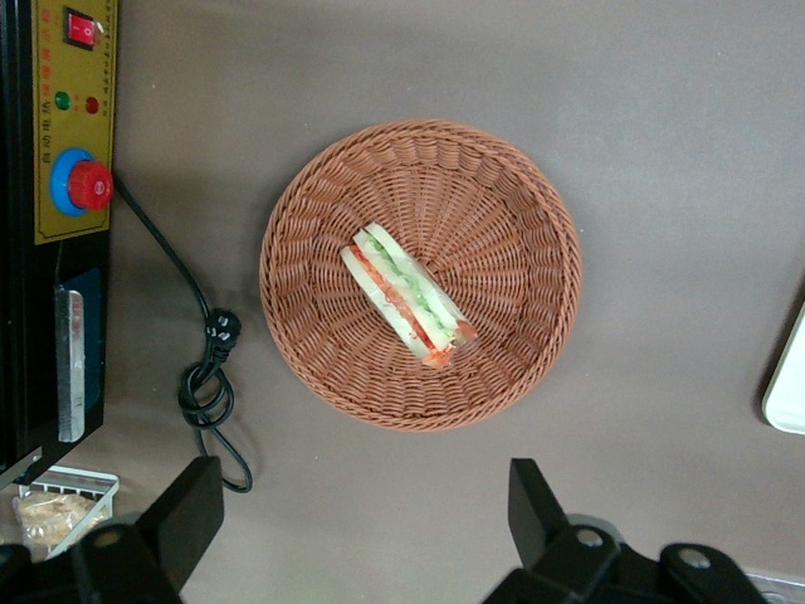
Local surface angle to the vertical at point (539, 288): 27°
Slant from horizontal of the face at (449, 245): 1°
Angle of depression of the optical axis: 73°
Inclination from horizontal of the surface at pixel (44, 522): 4°
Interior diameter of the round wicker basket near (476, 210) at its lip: 10.8 in
